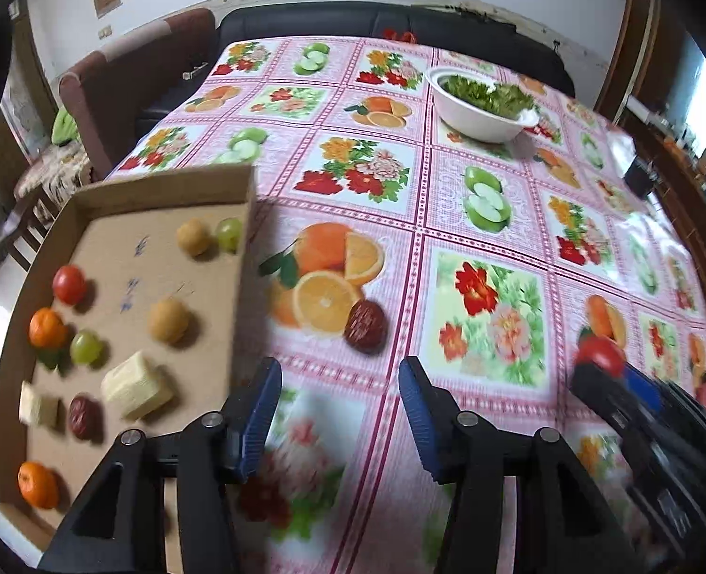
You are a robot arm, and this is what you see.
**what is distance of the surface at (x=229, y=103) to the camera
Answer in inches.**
12.4 in

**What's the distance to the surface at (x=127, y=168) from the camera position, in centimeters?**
24.8 cm

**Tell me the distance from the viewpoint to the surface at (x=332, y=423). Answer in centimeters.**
14.4 cm

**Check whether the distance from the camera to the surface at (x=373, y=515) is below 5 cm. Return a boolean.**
false

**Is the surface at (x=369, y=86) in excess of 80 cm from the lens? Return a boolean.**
false

